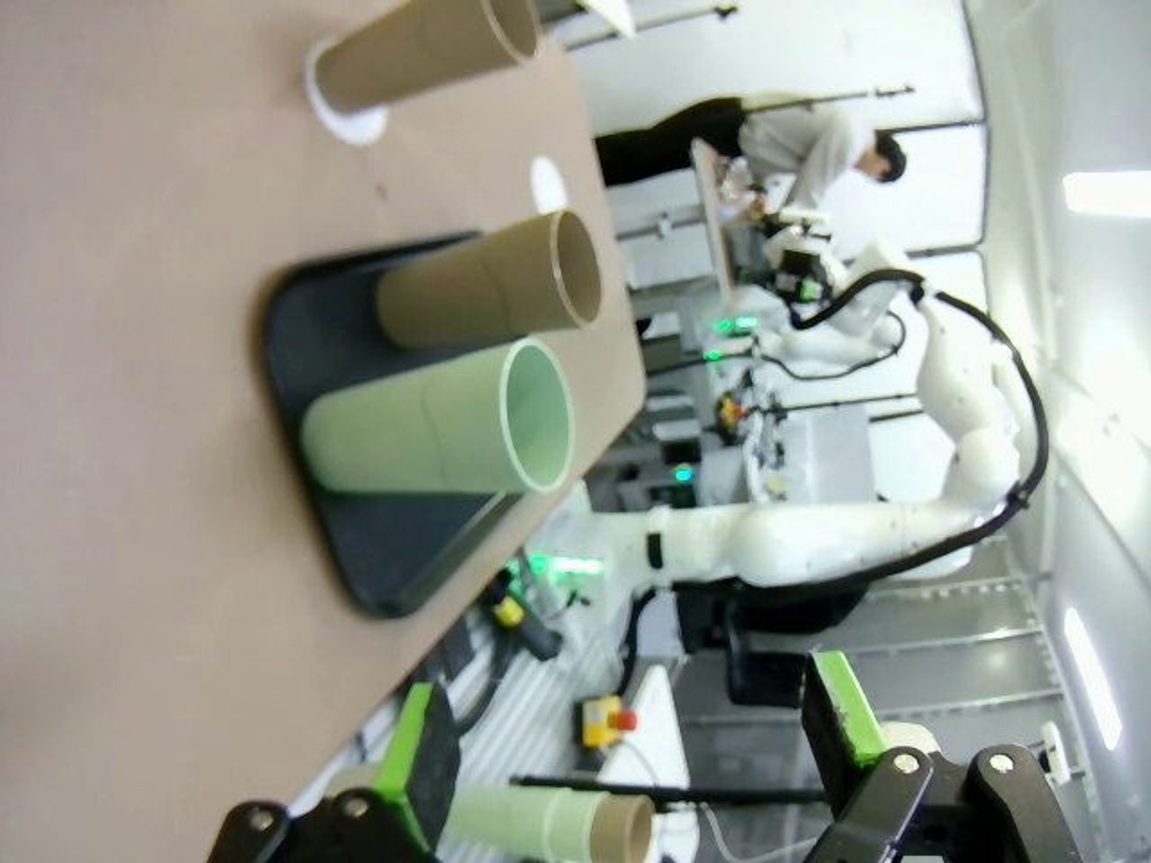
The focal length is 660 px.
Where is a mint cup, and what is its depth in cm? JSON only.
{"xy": [477, 423], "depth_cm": 33.0}
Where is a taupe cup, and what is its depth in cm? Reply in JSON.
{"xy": [522, 279], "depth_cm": 41.5}
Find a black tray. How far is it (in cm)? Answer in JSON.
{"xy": [398, 547], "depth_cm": 48.2}
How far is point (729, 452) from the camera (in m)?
2.664
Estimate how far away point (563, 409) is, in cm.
40.0
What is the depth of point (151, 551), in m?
0.294
